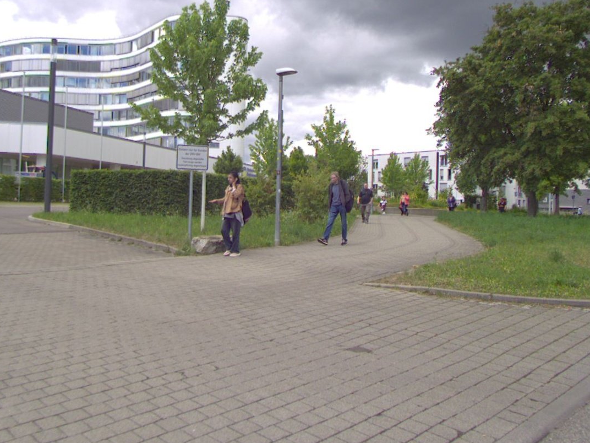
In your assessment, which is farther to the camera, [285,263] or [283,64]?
[283,64]

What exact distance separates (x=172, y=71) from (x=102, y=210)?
7.61 meters

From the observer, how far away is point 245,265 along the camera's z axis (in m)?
9.54

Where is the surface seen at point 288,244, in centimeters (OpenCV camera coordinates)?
(-18, 50, 1253)

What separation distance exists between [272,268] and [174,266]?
1.66 meters

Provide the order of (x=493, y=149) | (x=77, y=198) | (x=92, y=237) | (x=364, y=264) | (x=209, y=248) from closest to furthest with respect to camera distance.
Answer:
1. (x=364, y=264)
2. (x=209, y=248)
3. (x=92, y=237)
4. (x=77, y=198)
5. (x=493, y=149)

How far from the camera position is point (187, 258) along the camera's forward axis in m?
10.1

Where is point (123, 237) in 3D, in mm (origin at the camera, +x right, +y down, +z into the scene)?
(-4192, 381, 12954)

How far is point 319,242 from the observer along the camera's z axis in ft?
43.3

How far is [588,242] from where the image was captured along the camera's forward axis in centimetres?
1427

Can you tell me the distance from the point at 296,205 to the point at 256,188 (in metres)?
1.97

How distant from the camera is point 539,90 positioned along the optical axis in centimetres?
2659

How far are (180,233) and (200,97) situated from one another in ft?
11.9

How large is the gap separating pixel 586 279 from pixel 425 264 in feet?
7.24

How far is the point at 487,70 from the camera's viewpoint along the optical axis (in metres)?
24.2

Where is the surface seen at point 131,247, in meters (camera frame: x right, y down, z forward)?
(-3.54, 0.55, 11.57)

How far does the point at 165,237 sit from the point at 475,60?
59.7 feet

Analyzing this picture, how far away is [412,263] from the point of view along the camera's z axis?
32.7 ft

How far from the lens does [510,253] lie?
1127 centimetres

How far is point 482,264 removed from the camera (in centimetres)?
929

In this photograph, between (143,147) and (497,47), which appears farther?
(143,147)

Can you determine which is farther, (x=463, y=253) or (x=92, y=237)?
(x=92, y=237)

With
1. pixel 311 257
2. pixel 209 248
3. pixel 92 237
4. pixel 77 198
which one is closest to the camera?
pixel 311 257
